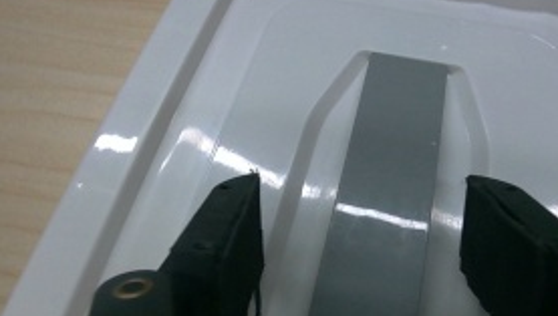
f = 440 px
how far the grey handle strip near (381, 210) from the white lid near (200, 109)
I need it in centimetres. Just the number.
6.5
So how far is the spot at pixel (413, 119) from the spot at pixel (248, 224) in centimetres? Just the number.
6.8
How far does the white lid near (200, 109) lie from the point of view of this shot in centimetres? Just the number.
14.2
What's the distance from my viewpoint to the grey handle strip near (381, 210) in centimetres? Just the number.
11.5
What's the depth of the spot at pixel (238, 282) in this frame in centimetres? Just the number.
7.6
Which one is deeper in the image, the spot at pixel (444, 103) or the spot at pixel (248, 224)?
spot at pixel (444, 103)
